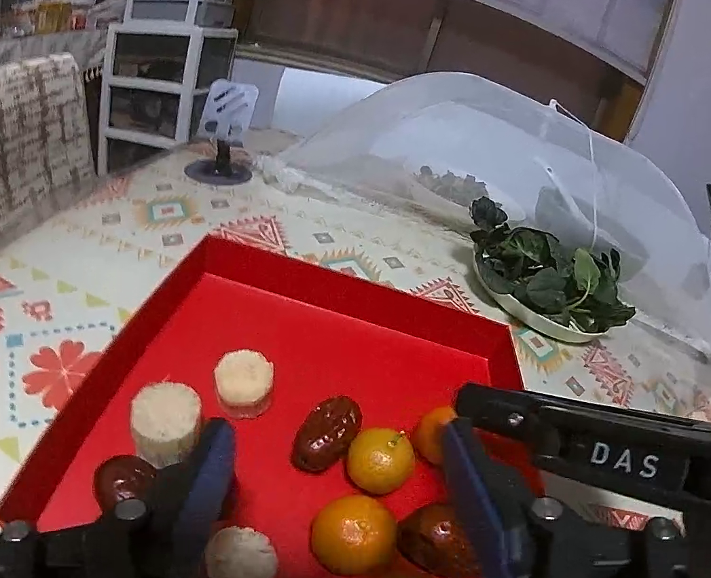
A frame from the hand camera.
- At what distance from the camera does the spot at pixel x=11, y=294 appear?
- 22.4 cm.
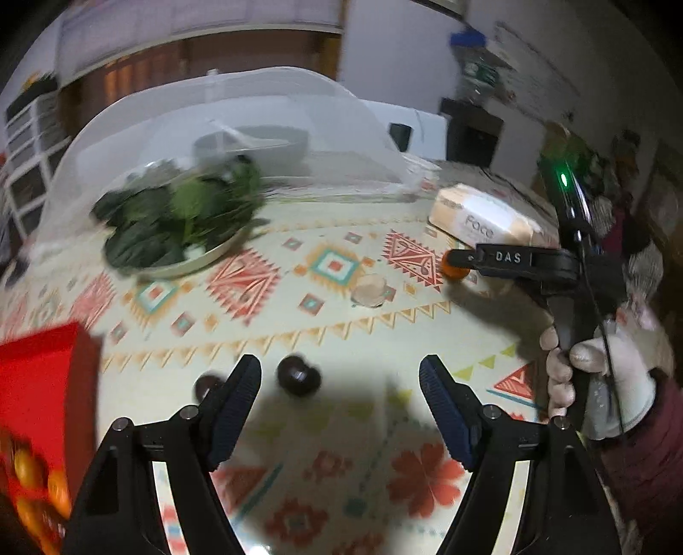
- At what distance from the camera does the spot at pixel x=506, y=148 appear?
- 160.3 cm.
